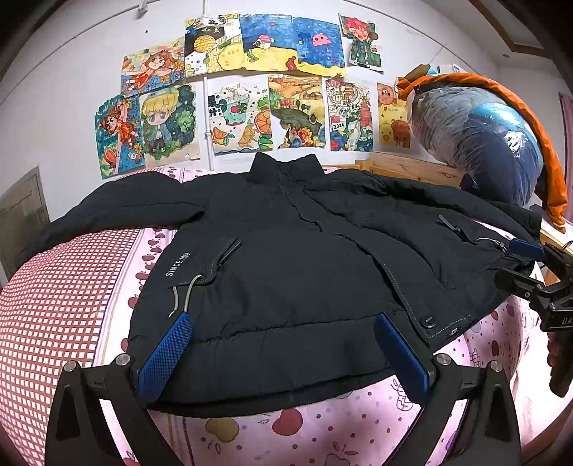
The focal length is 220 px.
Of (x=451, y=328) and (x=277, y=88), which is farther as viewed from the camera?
(x=277, y=88)

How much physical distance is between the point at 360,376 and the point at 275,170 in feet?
2.004

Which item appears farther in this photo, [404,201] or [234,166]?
[234,166]

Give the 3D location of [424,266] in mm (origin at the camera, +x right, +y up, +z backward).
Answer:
(141, -17, -189)

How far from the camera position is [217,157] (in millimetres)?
853

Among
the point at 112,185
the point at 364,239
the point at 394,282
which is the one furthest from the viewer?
the point at 112,185

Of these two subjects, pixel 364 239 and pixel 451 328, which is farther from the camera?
pixel 364 239

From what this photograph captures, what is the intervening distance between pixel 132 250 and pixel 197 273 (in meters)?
0.166

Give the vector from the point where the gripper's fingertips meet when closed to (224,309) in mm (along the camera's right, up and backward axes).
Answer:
(-40, -7, -15)

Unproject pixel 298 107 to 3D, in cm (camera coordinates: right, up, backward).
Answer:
(6.9, 63.2, -83.9)

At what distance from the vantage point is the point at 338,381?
11.8cm

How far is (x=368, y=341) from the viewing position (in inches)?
5.24

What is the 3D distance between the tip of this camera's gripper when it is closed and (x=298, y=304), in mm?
26

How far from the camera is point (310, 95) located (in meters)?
0.826

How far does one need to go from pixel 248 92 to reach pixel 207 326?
954 millimetres

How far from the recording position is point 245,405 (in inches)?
4.20

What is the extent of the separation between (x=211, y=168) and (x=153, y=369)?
0.925 metres

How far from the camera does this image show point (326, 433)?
0.097 m

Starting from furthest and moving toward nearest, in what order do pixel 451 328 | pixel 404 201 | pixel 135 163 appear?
pixel 135 163
pixel 404 201
pixel 451 328

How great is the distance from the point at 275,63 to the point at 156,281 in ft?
3.274

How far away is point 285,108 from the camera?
2.720 ft

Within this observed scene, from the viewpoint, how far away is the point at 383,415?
10.1 cm

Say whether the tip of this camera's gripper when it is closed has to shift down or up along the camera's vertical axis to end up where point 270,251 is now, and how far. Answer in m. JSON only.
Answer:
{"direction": "up", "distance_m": 0.032}

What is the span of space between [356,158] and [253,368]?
111.3cm

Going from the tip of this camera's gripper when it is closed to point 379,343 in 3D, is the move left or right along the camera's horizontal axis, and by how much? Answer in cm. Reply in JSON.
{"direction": "right", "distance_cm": 5.1}

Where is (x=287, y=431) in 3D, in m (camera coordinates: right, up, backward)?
(0.002, -0.109, -0.100)

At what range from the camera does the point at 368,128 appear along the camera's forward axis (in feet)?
3.145
